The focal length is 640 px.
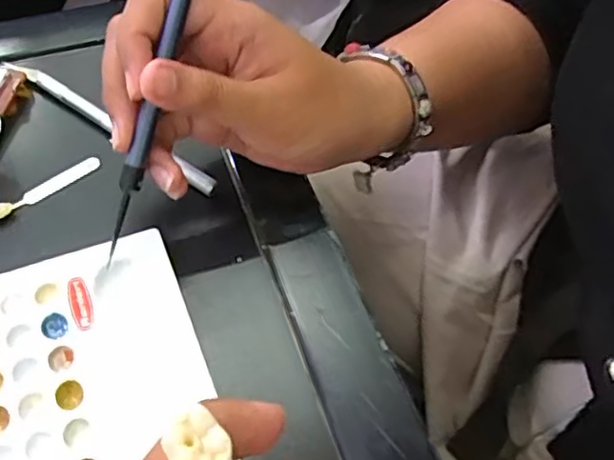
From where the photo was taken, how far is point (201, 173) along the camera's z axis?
28.9 cm

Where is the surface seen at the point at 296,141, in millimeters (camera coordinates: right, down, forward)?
(-4, -35, 255)

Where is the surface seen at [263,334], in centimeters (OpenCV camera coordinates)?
(-1.9, 4.0, 26.7)

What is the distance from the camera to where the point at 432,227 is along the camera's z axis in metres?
0.41

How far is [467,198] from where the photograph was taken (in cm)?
41.2

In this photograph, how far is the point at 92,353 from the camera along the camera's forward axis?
24.3cm

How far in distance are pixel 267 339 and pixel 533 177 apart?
0.23m

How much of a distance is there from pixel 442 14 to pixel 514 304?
0.18m

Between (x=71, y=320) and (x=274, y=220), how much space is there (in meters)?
0.10

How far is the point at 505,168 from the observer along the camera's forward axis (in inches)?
16.62

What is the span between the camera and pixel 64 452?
225 mm

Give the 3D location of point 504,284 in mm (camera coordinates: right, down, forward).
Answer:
(110, 28, 409)

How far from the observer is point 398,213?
0.41 metres

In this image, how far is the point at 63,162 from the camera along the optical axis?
29.2 cm

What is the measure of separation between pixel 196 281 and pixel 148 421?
60mm

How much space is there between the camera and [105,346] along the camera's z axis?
24.6cm

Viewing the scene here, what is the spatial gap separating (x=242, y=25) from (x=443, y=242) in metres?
0.21
